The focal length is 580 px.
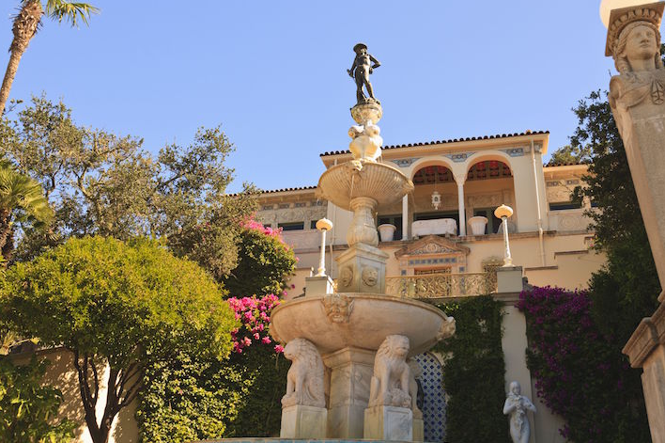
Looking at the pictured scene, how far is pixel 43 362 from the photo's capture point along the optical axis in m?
12.9

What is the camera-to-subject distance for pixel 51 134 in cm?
1789

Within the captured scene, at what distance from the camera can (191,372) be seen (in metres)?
16.0

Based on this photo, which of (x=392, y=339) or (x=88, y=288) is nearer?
(x=392, y=339)

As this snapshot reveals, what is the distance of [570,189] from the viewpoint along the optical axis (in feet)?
87.9

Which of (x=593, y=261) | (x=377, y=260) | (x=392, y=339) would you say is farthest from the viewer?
(x=593, y=261)

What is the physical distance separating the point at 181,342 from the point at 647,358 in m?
12.1

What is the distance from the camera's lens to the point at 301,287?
24162 millimetres

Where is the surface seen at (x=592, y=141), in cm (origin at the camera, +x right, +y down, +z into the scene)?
(681, -209, 1507)

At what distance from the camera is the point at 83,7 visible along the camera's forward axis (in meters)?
15.5

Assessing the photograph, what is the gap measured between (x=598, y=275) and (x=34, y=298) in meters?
12.4

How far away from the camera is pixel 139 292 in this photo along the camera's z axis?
42.6 ft

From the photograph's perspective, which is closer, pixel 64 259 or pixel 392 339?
pixel 392 339

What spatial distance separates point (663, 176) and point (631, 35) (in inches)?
44.9

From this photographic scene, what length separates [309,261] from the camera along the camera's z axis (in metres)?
26.6

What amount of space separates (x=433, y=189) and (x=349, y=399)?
71.6ft

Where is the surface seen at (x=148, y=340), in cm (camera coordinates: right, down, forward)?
(-419, 273, 1340)

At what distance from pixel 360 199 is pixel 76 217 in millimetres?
11493

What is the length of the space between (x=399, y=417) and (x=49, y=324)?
8646 mm

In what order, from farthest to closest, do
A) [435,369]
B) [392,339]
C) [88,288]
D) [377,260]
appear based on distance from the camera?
[435,369] → [88,288] → [377,260] → [392,339]

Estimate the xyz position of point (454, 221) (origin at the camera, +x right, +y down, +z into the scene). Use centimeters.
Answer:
(542, 0, 2568)

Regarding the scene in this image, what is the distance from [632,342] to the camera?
344 cm

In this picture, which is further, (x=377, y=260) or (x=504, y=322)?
(x=504, y=322)
